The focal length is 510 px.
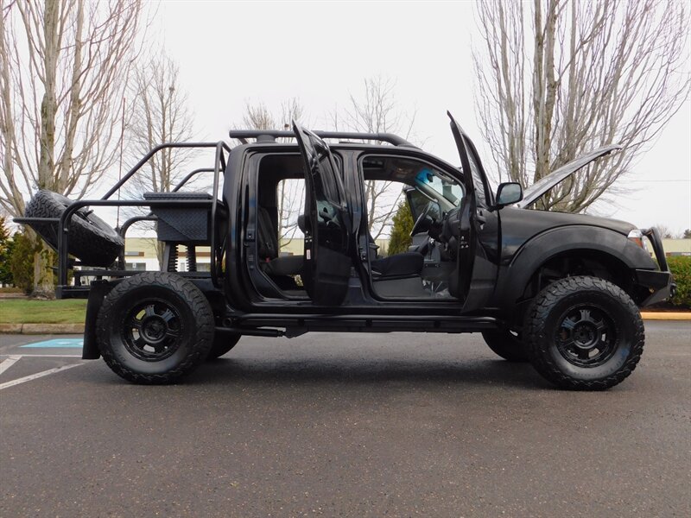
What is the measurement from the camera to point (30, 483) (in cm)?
213

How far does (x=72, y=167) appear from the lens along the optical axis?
13.9m

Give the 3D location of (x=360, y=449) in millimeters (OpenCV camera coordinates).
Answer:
(74, 937, 2512)

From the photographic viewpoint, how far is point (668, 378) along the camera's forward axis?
13.6ft

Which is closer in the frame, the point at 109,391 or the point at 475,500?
the point at 475,500

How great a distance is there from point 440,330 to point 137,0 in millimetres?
13990

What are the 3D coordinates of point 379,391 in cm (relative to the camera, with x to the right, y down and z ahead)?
(25, 96, 370)

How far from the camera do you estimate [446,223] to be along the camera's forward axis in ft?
13.8

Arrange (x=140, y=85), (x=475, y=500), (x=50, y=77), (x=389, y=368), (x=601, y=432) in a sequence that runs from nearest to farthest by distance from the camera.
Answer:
1. (x=475, y=500)
2. (x=601, y=432)
3. (x=389, y=368)
4. (x=50, y=77)
5. (x=140, y=85)

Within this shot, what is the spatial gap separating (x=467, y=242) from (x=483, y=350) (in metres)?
2.33

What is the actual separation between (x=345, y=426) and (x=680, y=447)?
1.71m

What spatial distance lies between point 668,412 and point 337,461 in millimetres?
2201

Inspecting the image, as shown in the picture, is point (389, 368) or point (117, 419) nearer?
point (117, 419)

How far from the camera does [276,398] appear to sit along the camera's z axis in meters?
3.50

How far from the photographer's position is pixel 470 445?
8.45 feet

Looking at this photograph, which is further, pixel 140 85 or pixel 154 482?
pixel 140 85

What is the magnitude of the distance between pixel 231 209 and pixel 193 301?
2.46 feet

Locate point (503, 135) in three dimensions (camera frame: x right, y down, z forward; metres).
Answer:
(4.09, -3.21, 13.24)

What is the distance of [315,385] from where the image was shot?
3904 mm

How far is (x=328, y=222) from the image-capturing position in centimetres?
360

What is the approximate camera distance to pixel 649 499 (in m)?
1.99

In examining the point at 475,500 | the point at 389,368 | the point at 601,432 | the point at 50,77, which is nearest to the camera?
the point at 475,500

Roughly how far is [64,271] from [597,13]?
1263 centimetres
